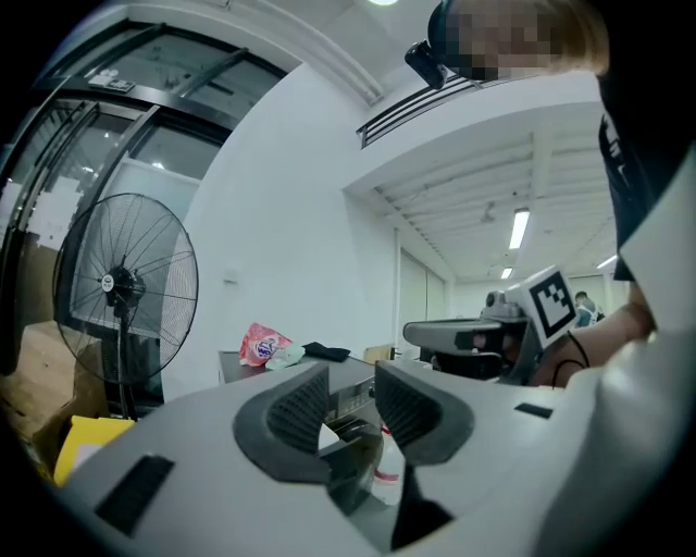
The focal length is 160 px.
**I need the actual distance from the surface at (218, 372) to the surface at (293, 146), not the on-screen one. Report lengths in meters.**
1.92

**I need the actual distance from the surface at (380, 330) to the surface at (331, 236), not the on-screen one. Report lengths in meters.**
1.26

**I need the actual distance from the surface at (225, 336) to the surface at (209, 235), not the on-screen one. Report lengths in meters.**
0.64

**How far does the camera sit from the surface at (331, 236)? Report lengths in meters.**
1.52

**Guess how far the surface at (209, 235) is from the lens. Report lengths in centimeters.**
82

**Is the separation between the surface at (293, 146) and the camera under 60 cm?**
no

